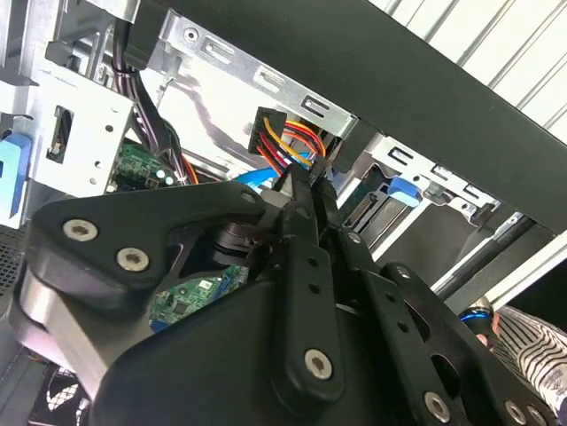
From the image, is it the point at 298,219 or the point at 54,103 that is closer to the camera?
the point at 298,219

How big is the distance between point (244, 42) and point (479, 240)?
16.4cm

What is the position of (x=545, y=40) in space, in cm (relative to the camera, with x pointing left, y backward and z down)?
(-22.8, -30.1, -14.8)

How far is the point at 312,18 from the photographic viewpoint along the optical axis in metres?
0.126

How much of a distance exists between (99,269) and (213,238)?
44 mm

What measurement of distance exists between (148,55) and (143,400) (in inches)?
4.87

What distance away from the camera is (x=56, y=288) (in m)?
0.066

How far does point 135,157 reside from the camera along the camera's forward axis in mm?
321

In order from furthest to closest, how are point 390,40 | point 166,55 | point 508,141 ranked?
point 166,55, point 508,141, point 390,40

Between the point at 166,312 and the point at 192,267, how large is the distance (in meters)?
0.379

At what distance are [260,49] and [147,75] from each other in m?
0.141

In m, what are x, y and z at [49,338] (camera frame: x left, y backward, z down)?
(0.048, -0.071, 0.026)

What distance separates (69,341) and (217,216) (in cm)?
4.6

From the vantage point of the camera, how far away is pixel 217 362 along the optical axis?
0.063 metres

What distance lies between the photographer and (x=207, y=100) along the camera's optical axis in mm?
311

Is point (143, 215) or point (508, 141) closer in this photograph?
point (143, 215)

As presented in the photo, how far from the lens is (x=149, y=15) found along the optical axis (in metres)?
0.126

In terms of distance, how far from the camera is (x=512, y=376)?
0.291 ft

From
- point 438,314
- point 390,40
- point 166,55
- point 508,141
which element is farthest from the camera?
point 166,55

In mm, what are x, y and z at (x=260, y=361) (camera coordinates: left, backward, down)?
(4, -67, 28)

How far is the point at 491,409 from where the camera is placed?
0.077 m

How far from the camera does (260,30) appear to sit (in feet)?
0.418

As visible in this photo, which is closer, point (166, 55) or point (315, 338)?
point (315, 338)
